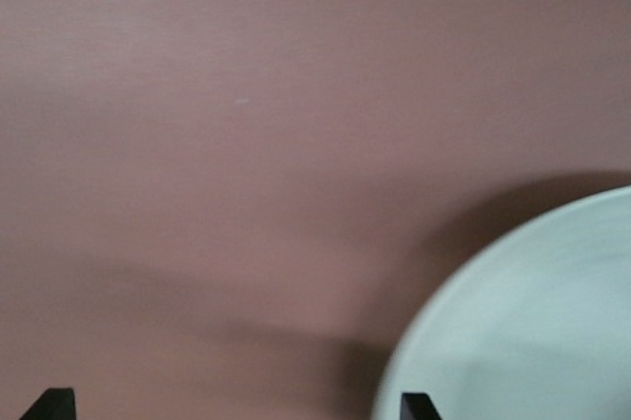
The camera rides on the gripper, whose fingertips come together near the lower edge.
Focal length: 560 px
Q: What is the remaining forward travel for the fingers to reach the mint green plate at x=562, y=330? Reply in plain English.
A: Along the gripper's pointing direction, the mint green plate at x=562, y=330 lies ahead of the fingertips by 0.064 meters.
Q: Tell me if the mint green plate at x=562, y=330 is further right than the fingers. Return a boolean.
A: True
